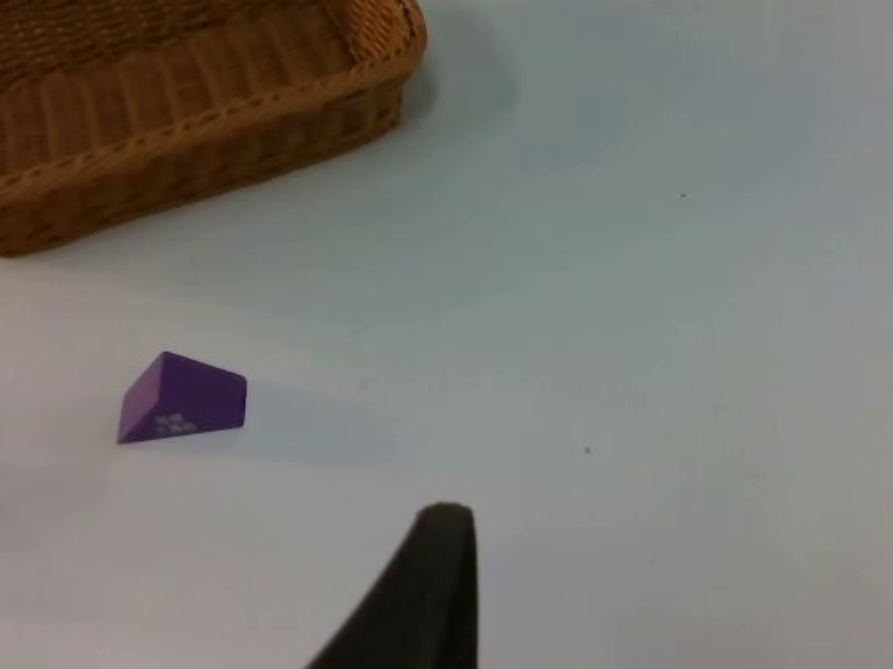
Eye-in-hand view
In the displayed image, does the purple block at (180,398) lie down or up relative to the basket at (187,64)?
Down.
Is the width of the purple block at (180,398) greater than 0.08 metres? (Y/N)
N.
